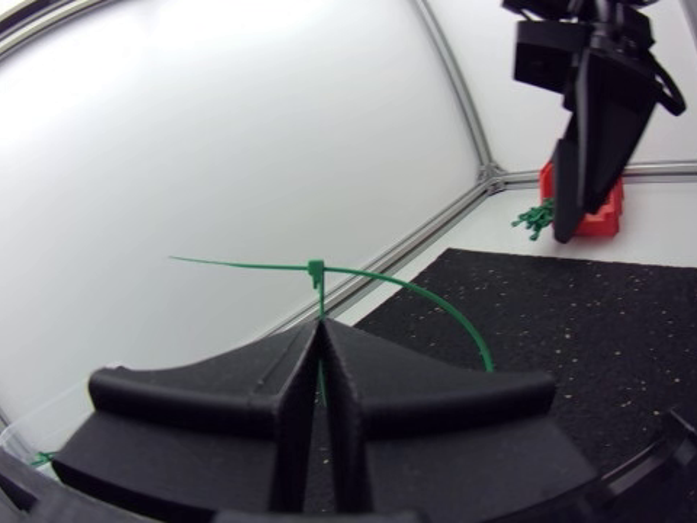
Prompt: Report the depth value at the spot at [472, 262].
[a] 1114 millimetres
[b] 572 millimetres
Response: [b]

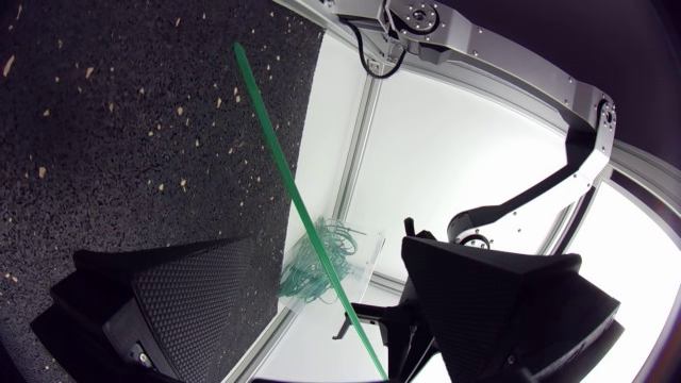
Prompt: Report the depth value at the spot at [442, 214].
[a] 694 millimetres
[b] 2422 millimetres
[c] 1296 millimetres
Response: [a]

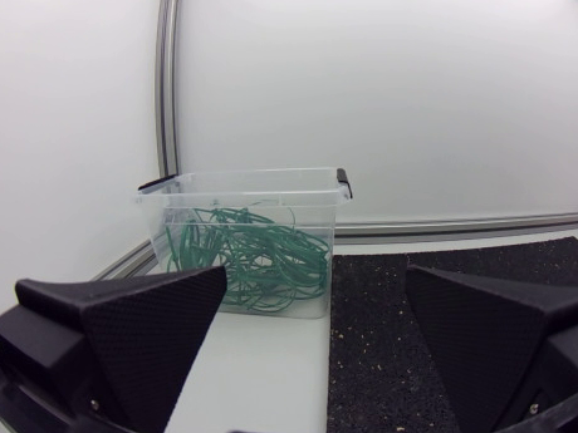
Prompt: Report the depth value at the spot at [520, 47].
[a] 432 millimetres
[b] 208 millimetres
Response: [a]

